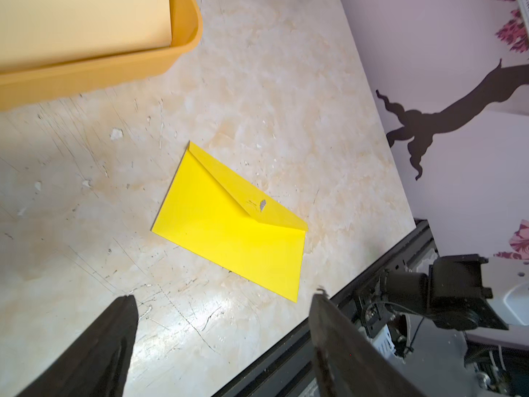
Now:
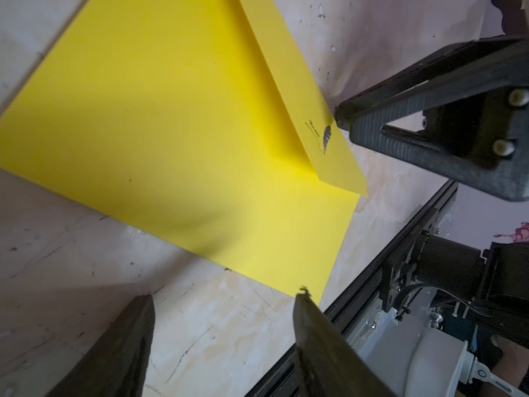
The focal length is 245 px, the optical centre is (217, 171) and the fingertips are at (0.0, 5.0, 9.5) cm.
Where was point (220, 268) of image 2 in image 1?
[226, 271]
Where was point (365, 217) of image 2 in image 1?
[317, 257]
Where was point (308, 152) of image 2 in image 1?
[250, 213]
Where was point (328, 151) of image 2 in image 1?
[264, 210]
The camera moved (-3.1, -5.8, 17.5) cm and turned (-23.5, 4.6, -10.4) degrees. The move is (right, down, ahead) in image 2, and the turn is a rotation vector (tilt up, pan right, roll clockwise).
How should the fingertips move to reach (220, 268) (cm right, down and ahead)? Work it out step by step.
Same point in image 1: (226, 271)
Lens distortion: small, but non-square pixels can throw off triangulation
Estimated depth: about 12.2 cm
Right of the camera: about 0.2 cm
Down from the camera: about 4.5 cm
From the fingertips = (right, down, depth) - fingertips = (0.2, 4.5, 12.2) - (0.0, 5.0, 9.5) = (0.2, -0.5, 2.7) cm
Would closing now pinch that exact spot? no
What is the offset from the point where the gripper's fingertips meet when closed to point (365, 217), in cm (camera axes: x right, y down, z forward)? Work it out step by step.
Same point in image 1: (317, 257)
Lens distortion: small
With the camera's turn undone = (317, 257) rotated by (23.5, -4.6, 10.4) degrees = (282, 166)
Shift in x = 282 - 365 = -83 px
Pixels from centre = 282 - 217 = 65 px
Depth = (focal length * move right - pixels from centre * move ahead) / shift = (245 * (-3.1) - 65 * 17.5) / (-83) = (-759.5 - 1137.5) / (-83) = -1897 / (-83) = 22.9 cm
Right of the camera: about 13.9 cm
Down from the camera: about 4.1 cm
From the fingertips = (right, down, depth) - fingertips = (13.9, 4.1, 22.9) - (0.0, 5.0, 9.5) = (13.9, -0.9, 13.4) cm
Would closing now pinch that exact spot? no
